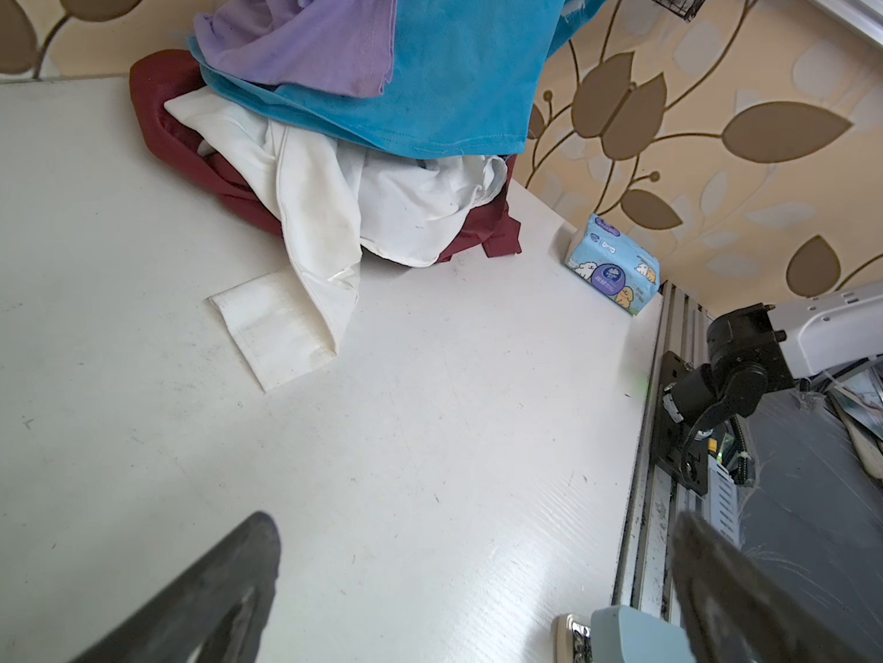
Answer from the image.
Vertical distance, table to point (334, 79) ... 6 in.
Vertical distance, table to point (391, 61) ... 7 in.
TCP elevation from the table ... 8 in.
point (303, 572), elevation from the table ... 0 in.
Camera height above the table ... 12 in.
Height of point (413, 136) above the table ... 5 in.
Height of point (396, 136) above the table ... 5 in.
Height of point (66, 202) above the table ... 0 in.
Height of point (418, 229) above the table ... 2 in.
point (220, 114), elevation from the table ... 3 in.
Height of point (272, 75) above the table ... 5 in.
